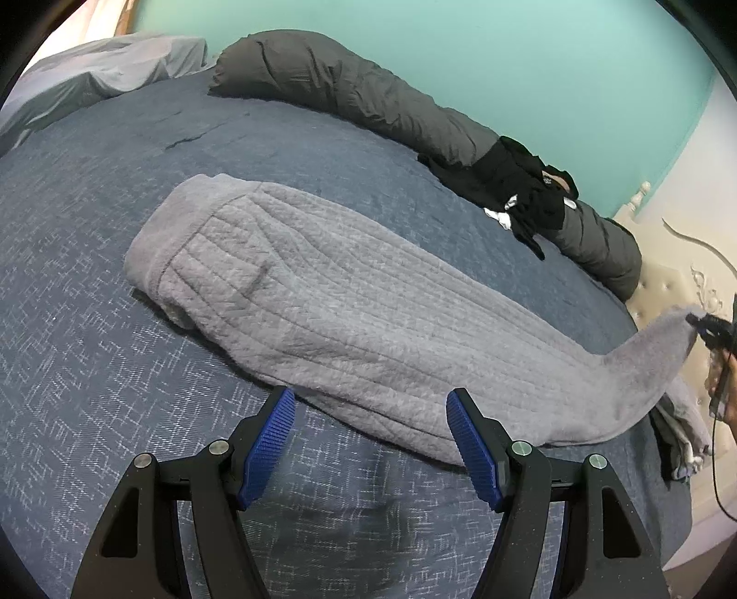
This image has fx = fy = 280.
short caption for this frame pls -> Gripper above a bed with fabric spread out
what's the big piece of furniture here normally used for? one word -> sleeping
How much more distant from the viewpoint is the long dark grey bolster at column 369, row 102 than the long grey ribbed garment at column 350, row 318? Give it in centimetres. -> 39.7cm
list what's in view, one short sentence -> A bed with a dark blue cover, a long light grey quilted fabric item, a rolled dark grey duvet or bolster, a black garment, a cream headboard, and part of a hand holding a black device.
